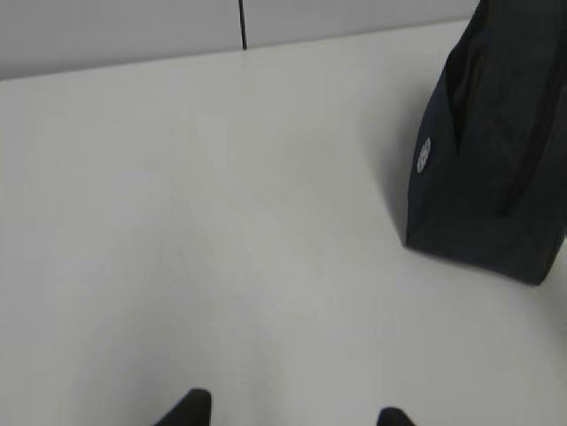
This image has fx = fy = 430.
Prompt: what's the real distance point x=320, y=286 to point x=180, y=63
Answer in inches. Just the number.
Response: 15.3

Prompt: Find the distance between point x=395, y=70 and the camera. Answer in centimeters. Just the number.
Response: 58.0

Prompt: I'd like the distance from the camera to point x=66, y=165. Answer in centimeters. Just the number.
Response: 49.8

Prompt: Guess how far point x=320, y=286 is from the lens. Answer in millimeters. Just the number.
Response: 391

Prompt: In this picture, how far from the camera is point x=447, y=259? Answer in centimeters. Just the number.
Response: 40.1

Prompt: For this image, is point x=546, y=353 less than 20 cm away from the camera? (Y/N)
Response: N

